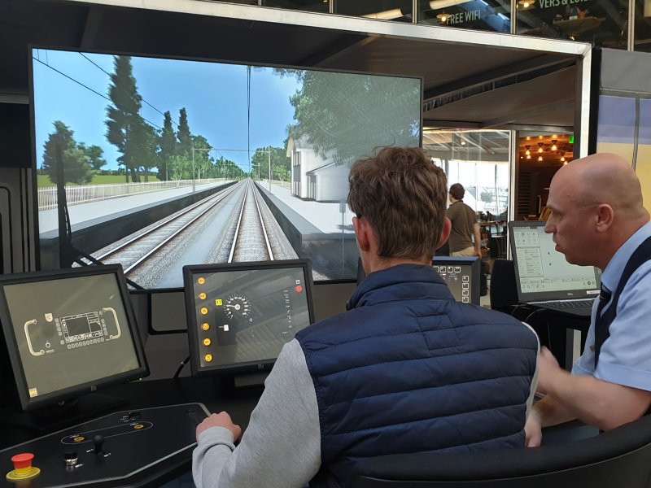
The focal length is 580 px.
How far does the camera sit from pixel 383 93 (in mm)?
3002

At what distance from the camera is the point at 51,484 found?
48.6 inches

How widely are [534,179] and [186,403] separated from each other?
18.0 m

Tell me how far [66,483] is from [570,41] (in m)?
3.83

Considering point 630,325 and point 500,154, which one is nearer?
point 630,325

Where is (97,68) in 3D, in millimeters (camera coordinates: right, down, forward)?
(-983, -755, 2490)

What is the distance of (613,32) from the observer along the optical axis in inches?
207

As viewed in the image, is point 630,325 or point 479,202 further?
point 479,202

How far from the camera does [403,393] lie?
36.4 inches

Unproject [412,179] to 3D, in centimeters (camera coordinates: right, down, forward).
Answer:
(16, -12, 106)

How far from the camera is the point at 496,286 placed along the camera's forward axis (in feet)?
10.6

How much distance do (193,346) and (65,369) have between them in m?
0.41

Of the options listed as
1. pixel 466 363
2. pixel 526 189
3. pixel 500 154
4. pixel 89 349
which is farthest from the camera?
pixel 526 189

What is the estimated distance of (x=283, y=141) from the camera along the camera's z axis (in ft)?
9.42

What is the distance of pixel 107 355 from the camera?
70.1 inches

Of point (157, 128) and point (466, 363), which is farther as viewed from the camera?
point (157, 128)

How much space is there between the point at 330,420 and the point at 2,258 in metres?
2.90

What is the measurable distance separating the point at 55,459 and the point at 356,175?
3.22ft

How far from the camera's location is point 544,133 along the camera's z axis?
1039 centimetres

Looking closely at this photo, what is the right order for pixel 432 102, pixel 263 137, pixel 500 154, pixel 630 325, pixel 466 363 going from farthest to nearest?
pixel 500 154 > pixel 432 102 > pixel 263 137 > pixel 630 325 > pixel 466 363

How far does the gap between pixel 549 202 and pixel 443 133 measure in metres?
8.58

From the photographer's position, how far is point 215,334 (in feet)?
6.53

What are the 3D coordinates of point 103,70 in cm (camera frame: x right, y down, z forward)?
(-96, -75, 250)
